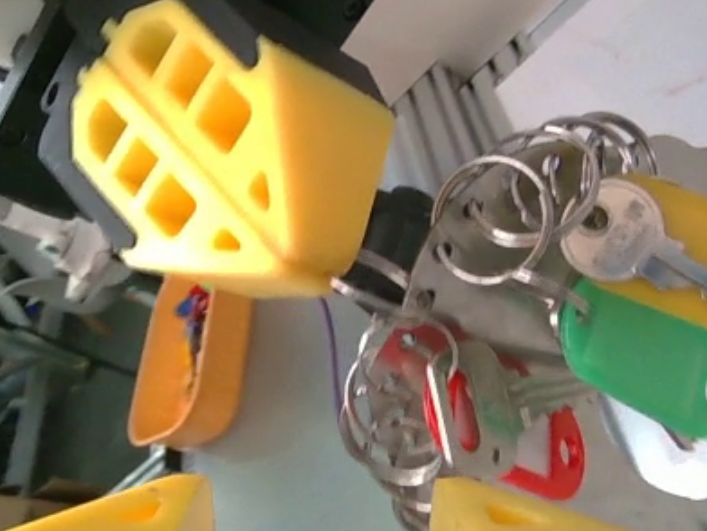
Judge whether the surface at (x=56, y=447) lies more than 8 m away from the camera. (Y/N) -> N.
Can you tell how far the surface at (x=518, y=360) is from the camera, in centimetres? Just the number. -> 13.8
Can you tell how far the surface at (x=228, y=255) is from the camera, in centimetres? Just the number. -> 12.2
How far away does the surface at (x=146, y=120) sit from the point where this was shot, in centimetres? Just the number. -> 13.0
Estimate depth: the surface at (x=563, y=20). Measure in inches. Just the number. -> 26.0
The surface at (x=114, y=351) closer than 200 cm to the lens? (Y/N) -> N.
